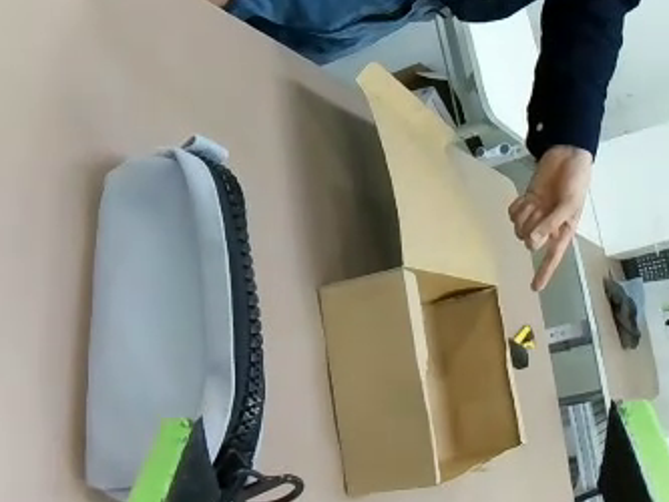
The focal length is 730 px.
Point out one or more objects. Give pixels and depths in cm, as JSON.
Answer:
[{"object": "pouch", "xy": [157, 318], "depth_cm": 39.0}]

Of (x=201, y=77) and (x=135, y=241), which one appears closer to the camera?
(x=135, y=241)

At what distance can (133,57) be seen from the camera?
498mm

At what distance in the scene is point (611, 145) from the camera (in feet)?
7.82

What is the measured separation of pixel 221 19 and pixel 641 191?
2070 mm

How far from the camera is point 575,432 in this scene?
203.4cm

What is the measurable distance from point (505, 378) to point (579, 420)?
1.42 m

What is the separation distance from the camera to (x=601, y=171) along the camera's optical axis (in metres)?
2.41

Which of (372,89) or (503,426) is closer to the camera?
(372,89)

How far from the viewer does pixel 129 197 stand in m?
0.42

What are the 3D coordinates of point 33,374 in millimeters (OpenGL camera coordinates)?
(-165, -69, -373)

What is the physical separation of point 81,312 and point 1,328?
5.9 cm

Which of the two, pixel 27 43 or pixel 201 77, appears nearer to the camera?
pixel 27 43

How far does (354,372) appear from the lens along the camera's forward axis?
2.000 feet

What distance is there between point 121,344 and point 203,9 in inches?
12.60

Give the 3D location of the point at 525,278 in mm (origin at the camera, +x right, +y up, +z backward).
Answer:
(313, -47, -1167)

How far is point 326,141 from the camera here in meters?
0.71

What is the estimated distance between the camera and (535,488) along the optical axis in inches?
39.15
